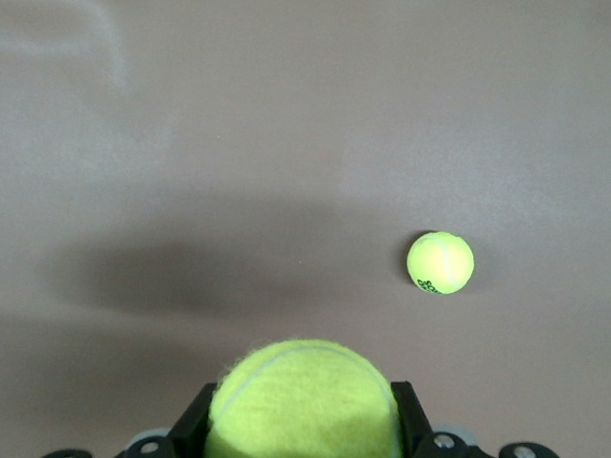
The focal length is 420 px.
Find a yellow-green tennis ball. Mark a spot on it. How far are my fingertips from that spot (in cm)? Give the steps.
Where the fingertips would meet: pixel (308, 398), depth ≈ 16.4 cm
Yellow-green tennis ball: pixel (305, 422), depth ≈ 11.7 cm
Forward = object depth − fingertip depth = 11.7 − 16.4 = -4.7 cm
Right of the fingertips ≈ 0.2 cm
Down from the fingertips ≈ -1.0 cm
Distance = √(forward² + right² + down²) = √((-4.7)² + 0.2² + (-1.0)²) = 4.8 cm
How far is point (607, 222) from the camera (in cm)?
44.8
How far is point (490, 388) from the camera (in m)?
0.482
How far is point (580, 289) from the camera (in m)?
0.459
